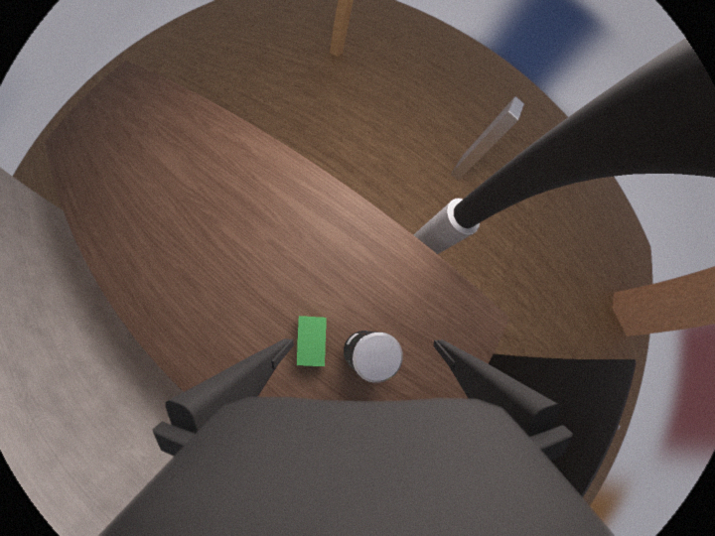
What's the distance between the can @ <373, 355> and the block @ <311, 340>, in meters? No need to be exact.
0.12 m
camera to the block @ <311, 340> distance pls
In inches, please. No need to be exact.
I'd estimate 16 in.
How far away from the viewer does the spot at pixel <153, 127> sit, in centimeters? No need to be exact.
I'd estimate 45 cm.
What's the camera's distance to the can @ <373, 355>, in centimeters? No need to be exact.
Around 33 cm.
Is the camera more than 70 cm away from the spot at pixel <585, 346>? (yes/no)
yes
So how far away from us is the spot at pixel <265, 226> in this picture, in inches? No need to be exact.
Around 18 in.
